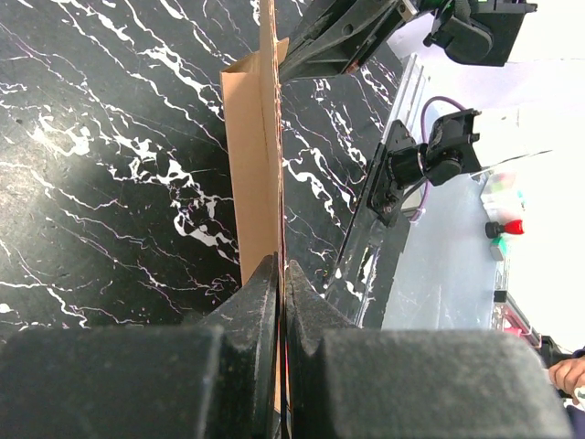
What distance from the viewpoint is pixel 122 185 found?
0.312 meters

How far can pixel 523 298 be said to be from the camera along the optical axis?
36.44 inches

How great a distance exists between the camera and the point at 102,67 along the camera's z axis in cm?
31.6

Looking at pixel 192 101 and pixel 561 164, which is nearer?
pixel 192 101

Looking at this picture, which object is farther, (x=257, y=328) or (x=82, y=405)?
(x=257, y=328)

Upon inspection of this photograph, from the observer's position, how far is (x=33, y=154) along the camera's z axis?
272 millimetres

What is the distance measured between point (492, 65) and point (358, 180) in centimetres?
22.9

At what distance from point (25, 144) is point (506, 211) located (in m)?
0.921

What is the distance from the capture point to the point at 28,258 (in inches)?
10.25

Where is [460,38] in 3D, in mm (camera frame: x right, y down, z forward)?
(169, -178, 344)

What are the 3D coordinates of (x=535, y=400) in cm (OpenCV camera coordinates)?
(2.1, 1.5, 3.0)

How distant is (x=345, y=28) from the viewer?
297mm

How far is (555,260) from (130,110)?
3.344ft

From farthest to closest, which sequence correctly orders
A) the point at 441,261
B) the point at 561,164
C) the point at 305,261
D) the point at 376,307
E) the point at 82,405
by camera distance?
the point at 561,164 → the point at 441,261 → the point at 376,307 → the point at 305,261 → the point at 82,405

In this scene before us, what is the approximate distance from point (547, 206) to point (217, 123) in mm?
848

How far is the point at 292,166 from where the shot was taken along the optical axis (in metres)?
0.456

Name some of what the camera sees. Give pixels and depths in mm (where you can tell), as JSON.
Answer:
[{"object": "paper box", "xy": [251, 165]}, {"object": "counter", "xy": [111, 183], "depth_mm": 307}]

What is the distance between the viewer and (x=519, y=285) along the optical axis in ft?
3.076
